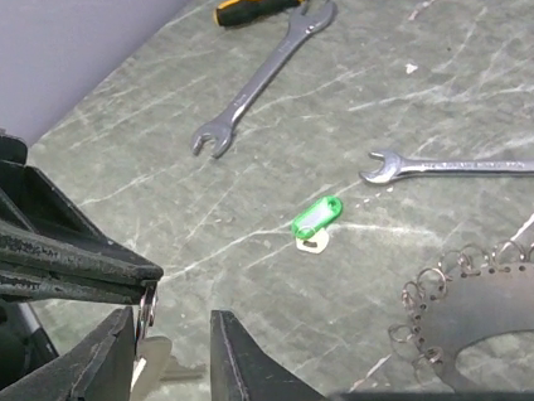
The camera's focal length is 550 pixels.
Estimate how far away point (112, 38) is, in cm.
71.0
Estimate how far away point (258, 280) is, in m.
0.476
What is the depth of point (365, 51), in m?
0.547
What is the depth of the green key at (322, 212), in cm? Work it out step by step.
True span ≈ 5.0 cm
Edge pixels: (295, 234), (340, 199)
Span in pixels = √((340 - 295)² + (234 - 199)²) = 57 px
Depth = focal length × true span / span in pixels = 550 × 5.0 / 57 = 48.2 cm
